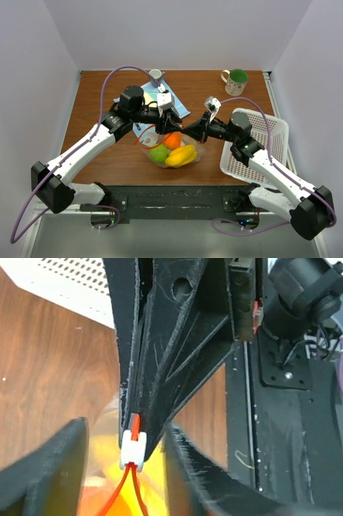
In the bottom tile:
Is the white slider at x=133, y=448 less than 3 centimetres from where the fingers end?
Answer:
Yes.
